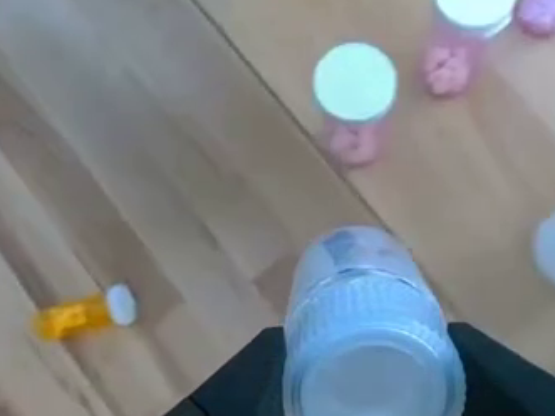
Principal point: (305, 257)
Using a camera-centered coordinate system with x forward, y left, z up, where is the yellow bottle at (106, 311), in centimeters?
(37.2, 14.4, -3.8)
